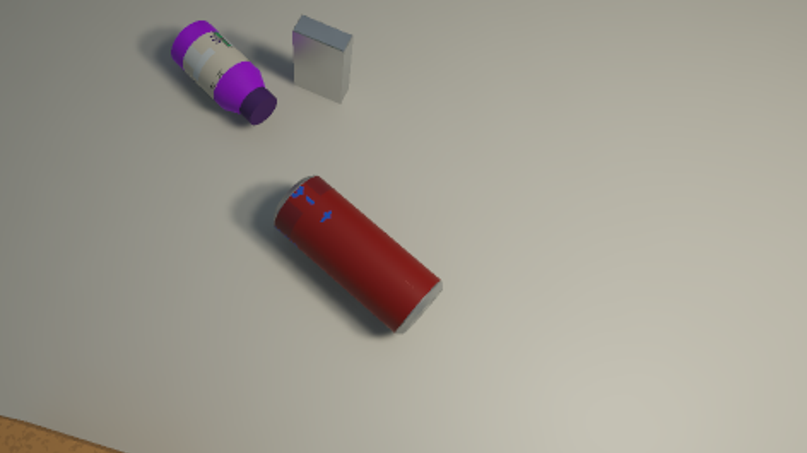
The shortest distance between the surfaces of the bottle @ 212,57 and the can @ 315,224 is 7.5 cm.
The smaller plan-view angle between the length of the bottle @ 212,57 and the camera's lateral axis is 44 deg.
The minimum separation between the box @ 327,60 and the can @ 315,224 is 8.7 cm.
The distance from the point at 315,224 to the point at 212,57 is 17.0 cm.
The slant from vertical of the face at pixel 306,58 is 0 deg.
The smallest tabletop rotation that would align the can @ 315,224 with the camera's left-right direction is 40 deg.
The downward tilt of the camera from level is 67 deg.
